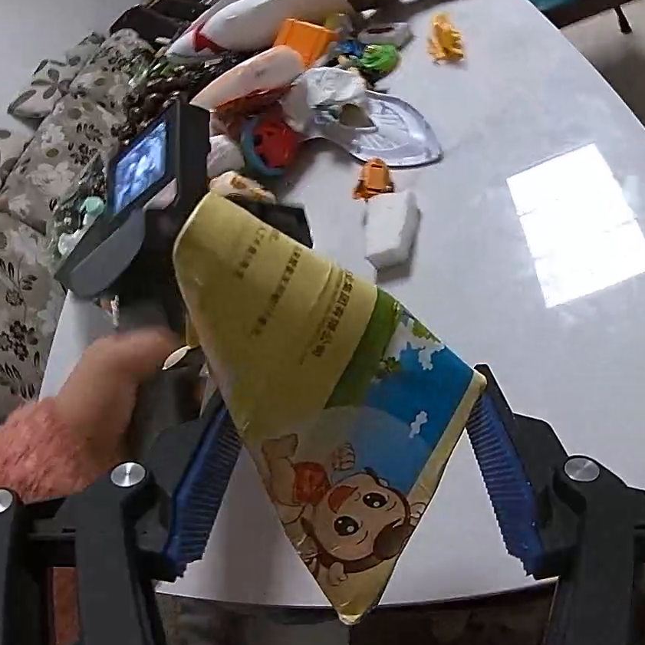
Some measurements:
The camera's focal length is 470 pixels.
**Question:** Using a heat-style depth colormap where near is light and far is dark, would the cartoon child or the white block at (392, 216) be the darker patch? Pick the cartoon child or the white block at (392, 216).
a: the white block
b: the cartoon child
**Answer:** a: the white block

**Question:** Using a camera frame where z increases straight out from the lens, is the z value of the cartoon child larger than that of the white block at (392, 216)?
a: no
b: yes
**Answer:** a: no

